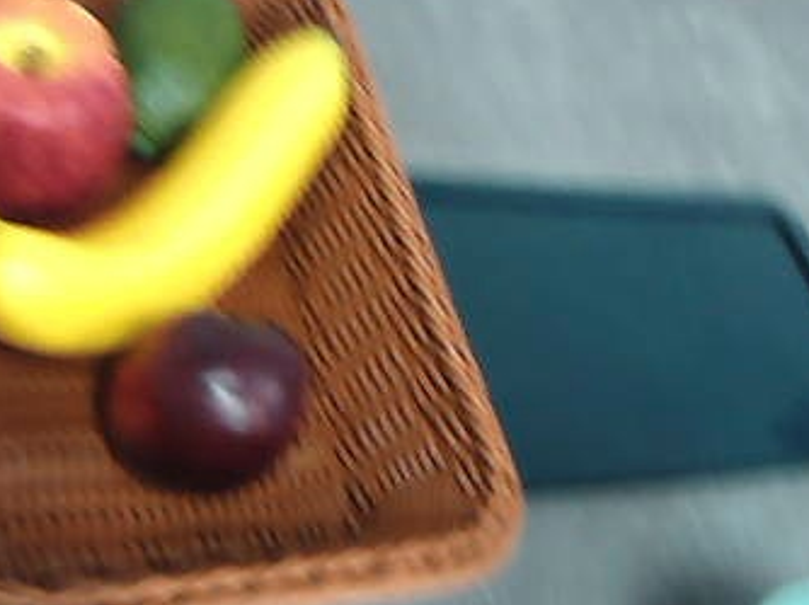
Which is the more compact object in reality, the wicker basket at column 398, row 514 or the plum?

The plum.

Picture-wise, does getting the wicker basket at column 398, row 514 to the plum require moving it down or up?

Up.

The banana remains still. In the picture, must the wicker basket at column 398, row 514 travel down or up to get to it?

Up.

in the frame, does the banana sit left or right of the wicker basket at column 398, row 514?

Left.

